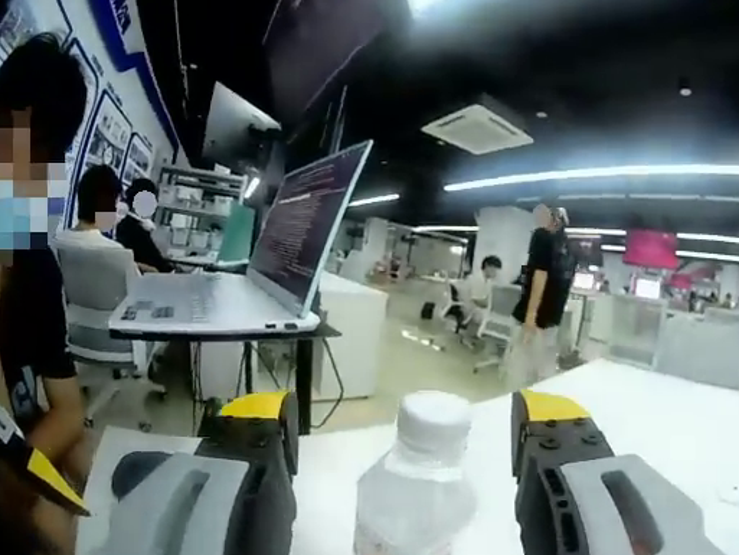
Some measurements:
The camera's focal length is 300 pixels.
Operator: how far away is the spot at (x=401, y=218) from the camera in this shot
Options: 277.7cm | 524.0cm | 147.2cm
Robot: 524.0cm
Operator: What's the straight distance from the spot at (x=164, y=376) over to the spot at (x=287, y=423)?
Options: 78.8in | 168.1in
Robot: 78.8in
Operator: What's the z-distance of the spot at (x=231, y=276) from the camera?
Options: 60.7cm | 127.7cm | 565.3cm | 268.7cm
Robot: 60.7cm
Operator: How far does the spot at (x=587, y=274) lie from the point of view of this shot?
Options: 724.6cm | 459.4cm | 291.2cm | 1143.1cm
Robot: 291.2cm
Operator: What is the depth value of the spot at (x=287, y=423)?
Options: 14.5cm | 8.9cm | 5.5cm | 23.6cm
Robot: 8.9cm
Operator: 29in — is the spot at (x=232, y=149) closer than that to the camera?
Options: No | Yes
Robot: No
